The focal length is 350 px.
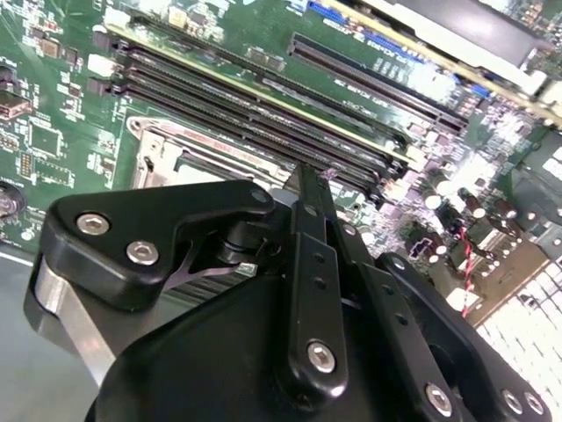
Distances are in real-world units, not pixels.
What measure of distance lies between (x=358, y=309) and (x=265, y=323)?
0.094 feet

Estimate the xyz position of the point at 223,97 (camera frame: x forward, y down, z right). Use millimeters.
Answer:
(165, -53, -27)

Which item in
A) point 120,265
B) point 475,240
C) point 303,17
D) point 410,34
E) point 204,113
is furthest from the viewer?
point 475,240

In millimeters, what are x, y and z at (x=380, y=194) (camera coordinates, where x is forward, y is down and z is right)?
(177, -7, 51)

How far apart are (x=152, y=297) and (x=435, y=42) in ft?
0.302

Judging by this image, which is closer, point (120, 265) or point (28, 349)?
point (120, 265)

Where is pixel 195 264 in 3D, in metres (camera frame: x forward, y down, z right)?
(0.101, 0.016, -0.025)

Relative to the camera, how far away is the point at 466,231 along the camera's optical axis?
0.202 meters

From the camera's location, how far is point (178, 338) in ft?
0.203

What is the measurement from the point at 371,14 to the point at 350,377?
86mm

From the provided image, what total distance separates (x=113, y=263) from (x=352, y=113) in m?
0.130

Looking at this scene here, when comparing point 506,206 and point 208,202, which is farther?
point 506,206

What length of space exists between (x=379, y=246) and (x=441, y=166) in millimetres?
59

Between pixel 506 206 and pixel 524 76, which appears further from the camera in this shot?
pixel 506 206

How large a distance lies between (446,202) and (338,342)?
0.499 feet

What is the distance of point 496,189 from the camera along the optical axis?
0.612 ft

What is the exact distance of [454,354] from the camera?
0.308 feet

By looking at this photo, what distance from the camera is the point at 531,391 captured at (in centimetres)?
8.5

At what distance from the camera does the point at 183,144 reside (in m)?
0.178

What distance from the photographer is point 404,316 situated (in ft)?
0.274

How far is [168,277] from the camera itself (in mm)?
72

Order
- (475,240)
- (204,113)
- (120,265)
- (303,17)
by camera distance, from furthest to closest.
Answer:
1. (475,240)
2. (204,113)
3. (303,17)
4. (120,265)

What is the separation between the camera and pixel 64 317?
7.4 cm
